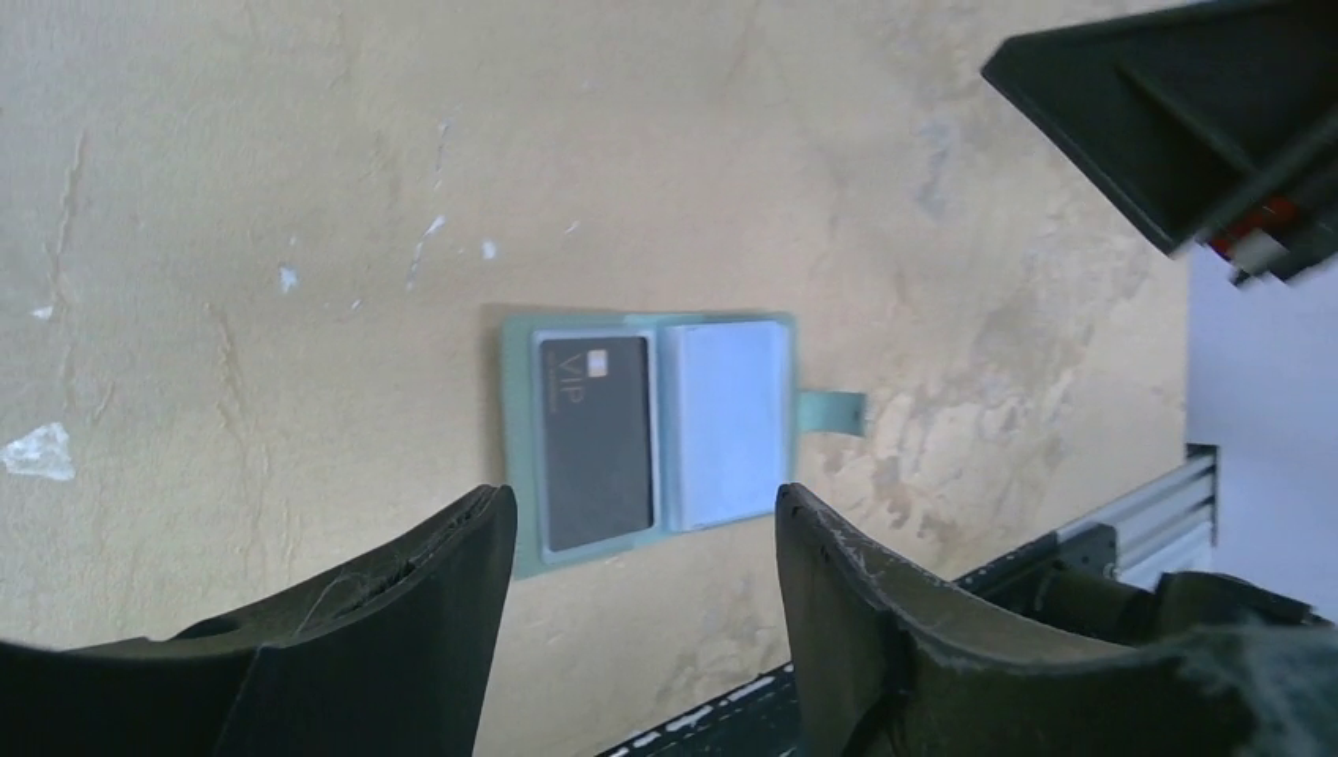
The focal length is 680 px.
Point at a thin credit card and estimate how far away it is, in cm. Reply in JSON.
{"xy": [597, 369], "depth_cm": 28.2}
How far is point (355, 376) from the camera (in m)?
0.24
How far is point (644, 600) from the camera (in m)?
0.32
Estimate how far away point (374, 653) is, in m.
0.08
